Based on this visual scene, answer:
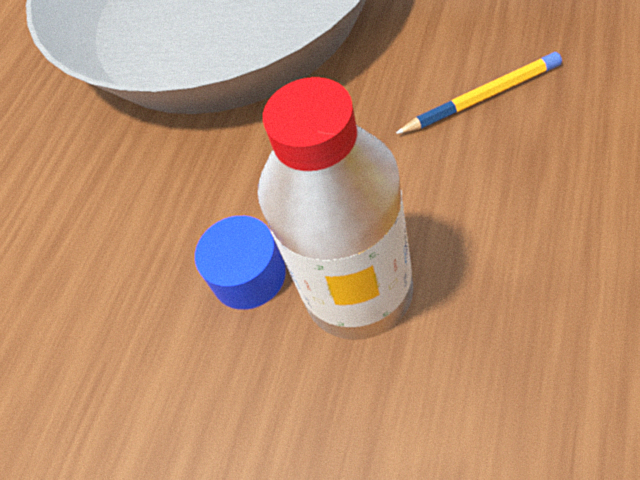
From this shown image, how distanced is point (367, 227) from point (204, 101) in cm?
18.5

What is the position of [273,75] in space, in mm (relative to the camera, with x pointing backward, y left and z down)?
(-370, 26, -93)

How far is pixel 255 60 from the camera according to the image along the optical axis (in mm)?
415

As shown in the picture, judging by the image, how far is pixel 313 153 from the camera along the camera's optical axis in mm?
210

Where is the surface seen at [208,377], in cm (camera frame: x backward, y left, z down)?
(-31.2, 5.3, 6.6)

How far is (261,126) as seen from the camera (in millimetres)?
390

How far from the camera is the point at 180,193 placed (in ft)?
1.23

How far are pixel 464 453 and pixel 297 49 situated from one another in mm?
220

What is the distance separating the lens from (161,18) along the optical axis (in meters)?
0.46

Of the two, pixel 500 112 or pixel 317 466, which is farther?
pixel 500 112

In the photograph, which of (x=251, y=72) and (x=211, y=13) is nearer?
(x=251, y=72)

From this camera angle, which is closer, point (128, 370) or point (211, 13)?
point (128, 370)

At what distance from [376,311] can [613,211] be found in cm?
13.1

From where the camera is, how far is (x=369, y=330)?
30.0 cm

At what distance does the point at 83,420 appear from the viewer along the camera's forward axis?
31.2cm

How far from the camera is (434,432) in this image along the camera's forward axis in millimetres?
279

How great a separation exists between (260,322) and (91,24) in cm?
27.0
